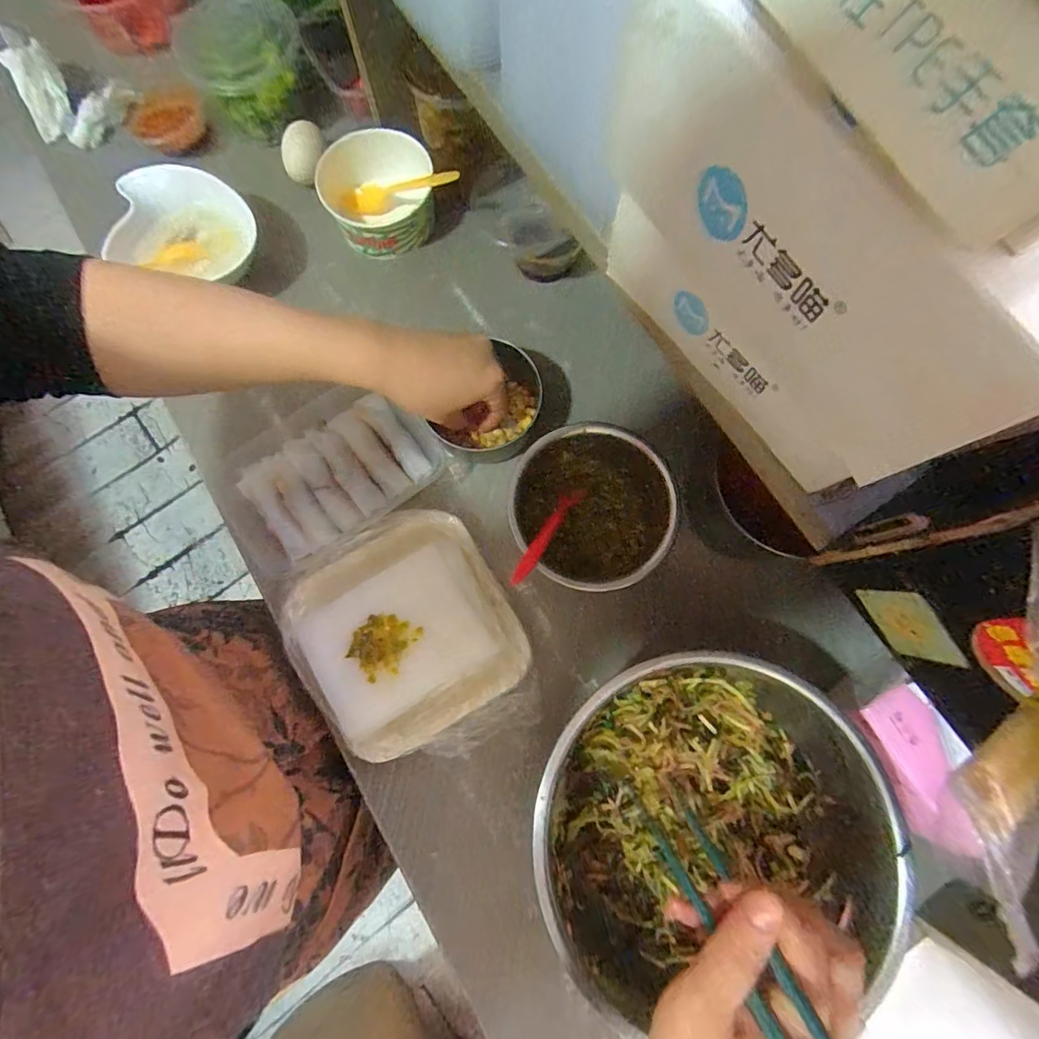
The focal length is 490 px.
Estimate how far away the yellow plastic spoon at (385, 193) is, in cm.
45.3
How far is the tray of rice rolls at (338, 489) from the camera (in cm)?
40.4
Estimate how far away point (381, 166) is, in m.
0.430
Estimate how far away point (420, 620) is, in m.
0.339
